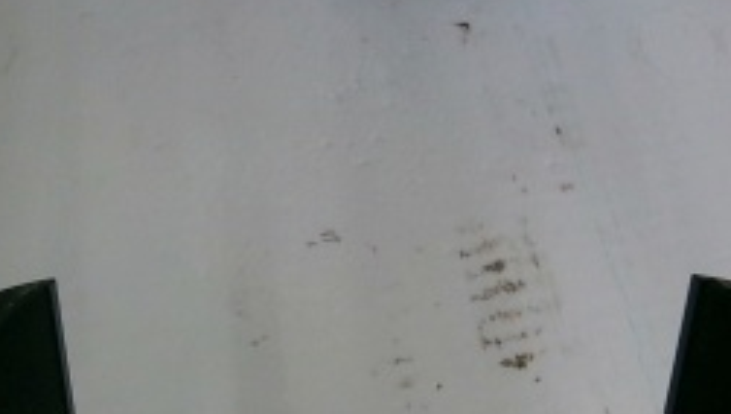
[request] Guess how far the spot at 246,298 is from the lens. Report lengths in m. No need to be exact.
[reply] Roughly 0.28 m from the viewpoint.
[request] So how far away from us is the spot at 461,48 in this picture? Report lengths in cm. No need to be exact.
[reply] 35 cm, roughly.
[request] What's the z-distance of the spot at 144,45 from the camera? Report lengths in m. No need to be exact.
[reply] It's 0.31 m away.
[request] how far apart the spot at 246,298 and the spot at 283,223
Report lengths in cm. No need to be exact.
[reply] Estimated: 4 cm.
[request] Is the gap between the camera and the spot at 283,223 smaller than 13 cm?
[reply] no
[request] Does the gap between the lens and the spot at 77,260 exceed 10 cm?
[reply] yes
